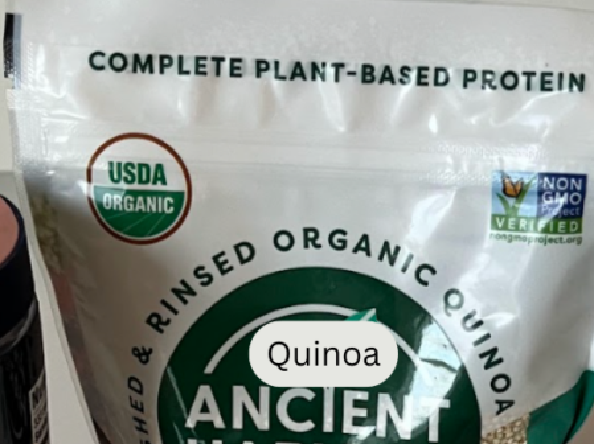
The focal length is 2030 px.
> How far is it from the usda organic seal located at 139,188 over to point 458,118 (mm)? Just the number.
78
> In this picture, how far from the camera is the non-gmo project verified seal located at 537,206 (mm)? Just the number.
484
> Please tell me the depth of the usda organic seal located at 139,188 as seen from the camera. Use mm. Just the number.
482
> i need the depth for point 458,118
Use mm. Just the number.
481
